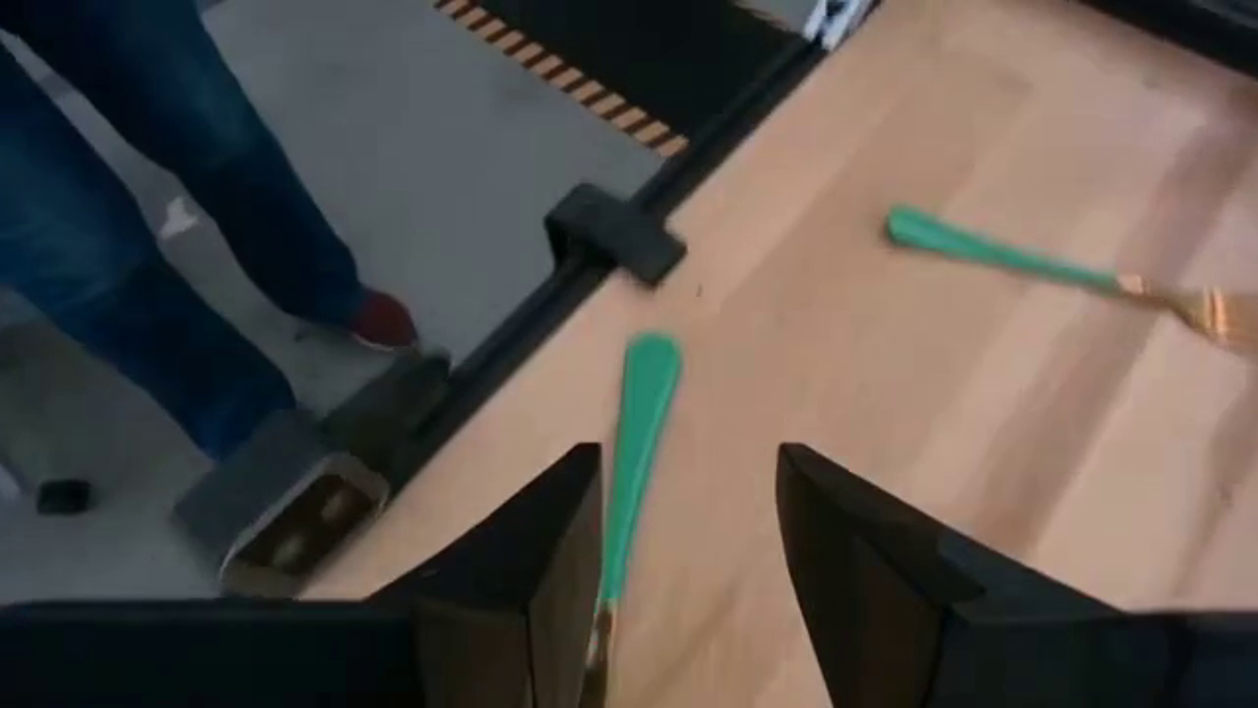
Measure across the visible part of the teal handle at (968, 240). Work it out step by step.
True span ≈ 9.3 cm
Opposite edges: (889, 222), (1111, 274)
Apparent span = √((1111 − 889)² + (274 − 222)²) = 228 px
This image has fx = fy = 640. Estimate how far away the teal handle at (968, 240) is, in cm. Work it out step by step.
Depth = focal length × true span / apparent span = 640 × 9.3 / 228 = 26.1 cm
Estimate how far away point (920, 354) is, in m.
0.248
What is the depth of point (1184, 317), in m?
0.253
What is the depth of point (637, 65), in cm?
136.4
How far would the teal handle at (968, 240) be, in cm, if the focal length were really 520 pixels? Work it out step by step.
Depth = focal length × true span / apparent span = 520 × 9.3 / 228 = 21.2 cm
